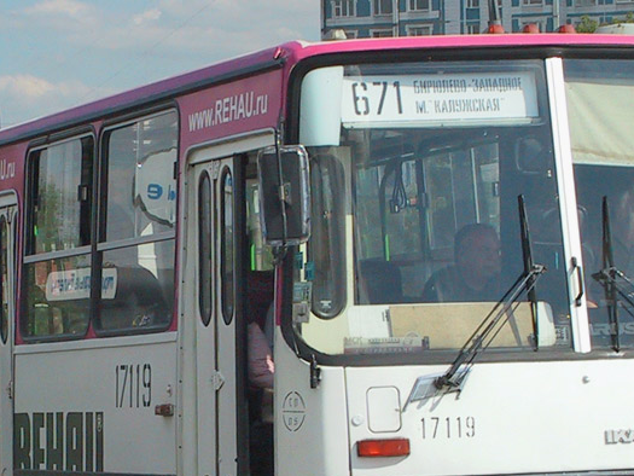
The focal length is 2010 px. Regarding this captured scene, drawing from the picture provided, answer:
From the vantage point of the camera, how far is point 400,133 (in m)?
8.61

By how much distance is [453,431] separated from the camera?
8290 millimetres

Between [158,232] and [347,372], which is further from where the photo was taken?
[158,232]

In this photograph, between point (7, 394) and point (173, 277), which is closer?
point (173, 277)

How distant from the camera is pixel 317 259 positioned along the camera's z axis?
845cm

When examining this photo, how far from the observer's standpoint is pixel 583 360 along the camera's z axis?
334 inches

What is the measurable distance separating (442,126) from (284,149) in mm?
763

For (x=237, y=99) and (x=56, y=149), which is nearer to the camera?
(x=237, y=99)

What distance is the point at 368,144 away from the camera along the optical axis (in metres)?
8.58

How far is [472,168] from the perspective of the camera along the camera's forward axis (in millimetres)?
8649

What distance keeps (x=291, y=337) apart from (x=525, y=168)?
49.3 inches

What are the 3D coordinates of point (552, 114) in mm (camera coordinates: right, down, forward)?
(1011, -531, 8755)

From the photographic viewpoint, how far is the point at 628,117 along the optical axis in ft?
29.1

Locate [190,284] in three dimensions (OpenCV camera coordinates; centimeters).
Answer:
(-61, 22, 961)

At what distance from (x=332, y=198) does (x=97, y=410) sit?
2.67 meters

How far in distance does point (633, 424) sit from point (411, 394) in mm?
962

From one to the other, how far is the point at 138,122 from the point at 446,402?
9.45ft

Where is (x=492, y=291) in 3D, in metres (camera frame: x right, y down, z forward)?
(0.73, 0.23, 8.50)

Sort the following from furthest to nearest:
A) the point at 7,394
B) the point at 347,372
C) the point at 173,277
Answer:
1. the point at 7,394
2. the point at 173,277
3. the point at 347,372

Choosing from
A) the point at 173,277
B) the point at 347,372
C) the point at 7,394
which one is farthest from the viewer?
the point at 7,394

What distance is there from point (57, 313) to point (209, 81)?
2.18 metres

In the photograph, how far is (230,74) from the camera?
9.32 metres

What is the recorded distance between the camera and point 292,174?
8.31 m
